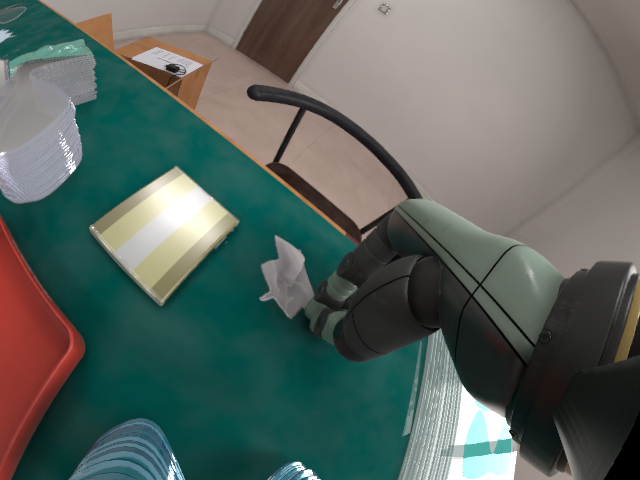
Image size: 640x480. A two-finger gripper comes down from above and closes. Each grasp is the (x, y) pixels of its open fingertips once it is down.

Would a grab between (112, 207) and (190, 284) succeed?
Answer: Yes

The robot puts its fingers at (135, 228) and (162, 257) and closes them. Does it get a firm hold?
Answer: No

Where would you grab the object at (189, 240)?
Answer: [[132, 192], [208, 264]]

